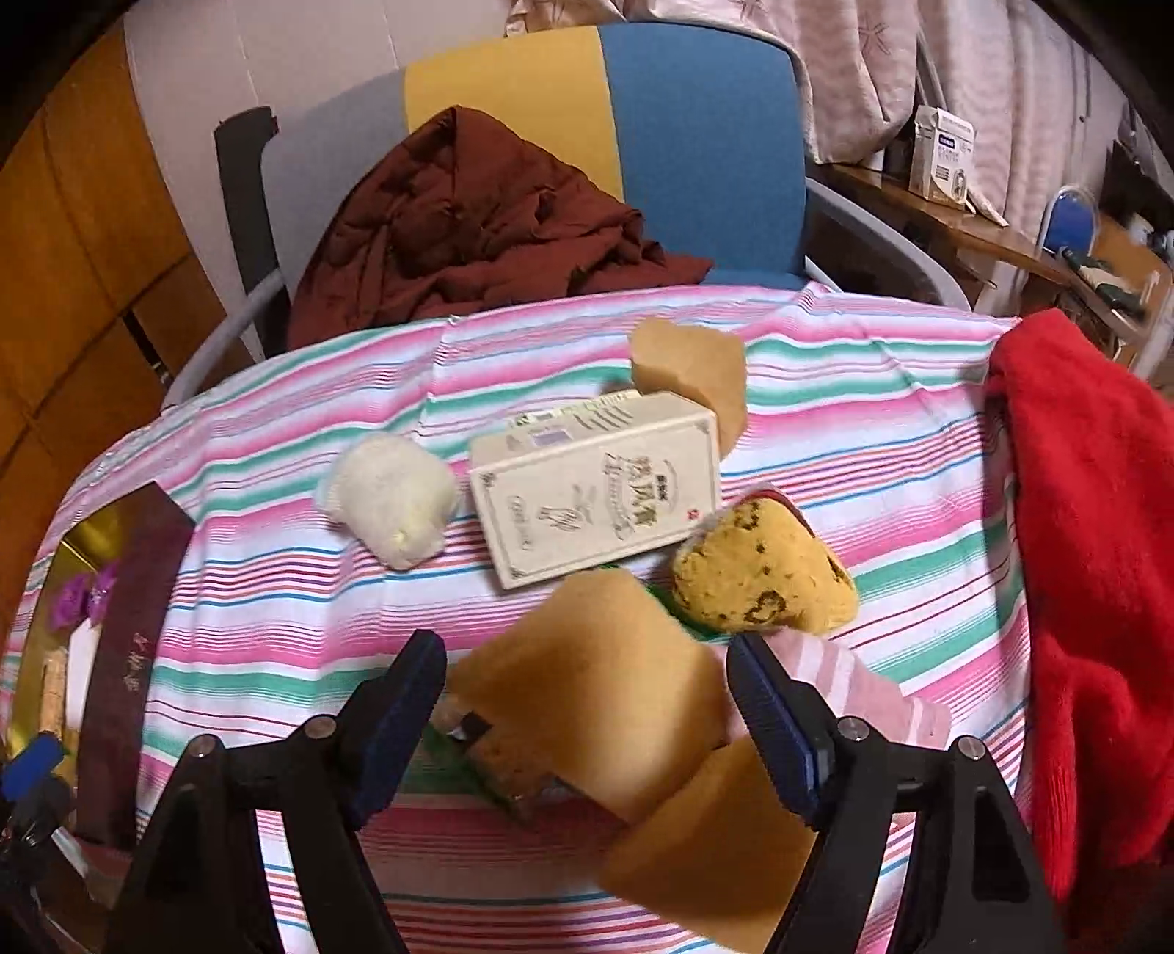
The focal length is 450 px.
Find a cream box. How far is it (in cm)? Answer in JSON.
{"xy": [596, 481], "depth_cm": 16.9}
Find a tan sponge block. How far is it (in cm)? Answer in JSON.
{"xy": [695, 362], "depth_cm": 20.3}
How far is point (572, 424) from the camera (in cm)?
18.4
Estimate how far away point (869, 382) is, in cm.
26.4
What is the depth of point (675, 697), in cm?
11.4
